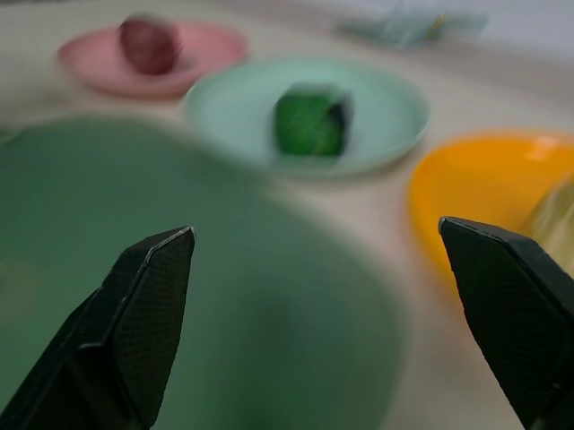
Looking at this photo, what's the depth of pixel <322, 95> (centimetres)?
The estimated depth of pixel <322, 95> from the camera is 24.2 centimetres.

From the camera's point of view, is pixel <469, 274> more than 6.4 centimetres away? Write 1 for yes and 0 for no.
1

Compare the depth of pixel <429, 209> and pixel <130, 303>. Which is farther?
As for pixel <429, 209> and pixel <130, 303>, the farther away is pixel <429, 209>.

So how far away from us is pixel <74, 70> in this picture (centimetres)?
The depth at pixel <74, 70> is 35.2 centimetres.

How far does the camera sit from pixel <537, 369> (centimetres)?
The distance between the camera and pixel <537, 369> comes out to 6.3 centimetres.

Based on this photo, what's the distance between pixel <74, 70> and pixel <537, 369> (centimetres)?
Between pixel <74, 70> and pixel <537, 369>, the distance is 42.6 centimetres.

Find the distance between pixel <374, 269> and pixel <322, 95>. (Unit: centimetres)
distance from pixel <374, 269> to pixel <322, 95> is roughly 12.6 centimetres

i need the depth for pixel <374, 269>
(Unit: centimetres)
From the lens, pixel <374, 269> is about 18.7 centimetres away.

